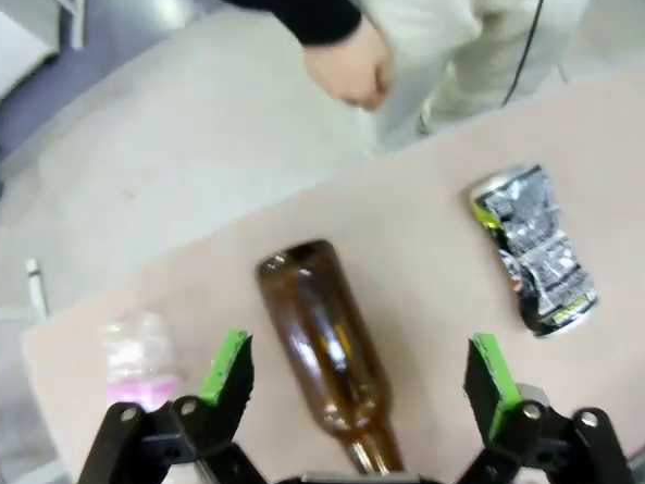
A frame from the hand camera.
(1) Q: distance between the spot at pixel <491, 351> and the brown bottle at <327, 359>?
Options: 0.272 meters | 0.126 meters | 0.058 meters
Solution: 0.126 meters
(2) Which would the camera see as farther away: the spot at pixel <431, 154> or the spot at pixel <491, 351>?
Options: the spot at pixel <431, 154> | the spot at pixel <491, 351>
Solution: the spot at pixel <431, 154>
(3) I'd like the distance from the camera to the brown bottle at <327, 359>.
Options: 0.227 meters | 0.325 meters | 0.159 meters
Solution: 0.227 meters
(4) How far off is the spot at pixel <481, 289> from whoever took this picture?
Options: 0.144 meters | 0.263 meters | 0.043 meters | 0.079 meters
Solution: 0.263 meters
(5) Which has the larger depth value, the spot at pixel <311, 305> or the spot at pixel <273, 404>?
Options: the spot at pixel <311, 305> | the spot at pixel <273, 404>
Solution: the spot at pixel <273, 404>
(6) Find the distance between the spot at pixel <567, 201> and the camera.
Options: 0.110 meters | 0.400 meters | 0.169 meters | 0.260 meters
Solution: 0.260 meters
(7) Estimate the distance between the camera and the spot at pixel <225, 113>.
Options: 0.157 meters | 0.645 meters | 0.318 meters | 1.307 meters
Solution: 1.307 meters
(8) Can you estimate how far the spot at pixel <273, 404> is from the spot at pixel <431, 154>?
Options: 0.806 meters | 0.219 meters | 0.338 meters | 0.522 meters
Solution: 0.219 meters
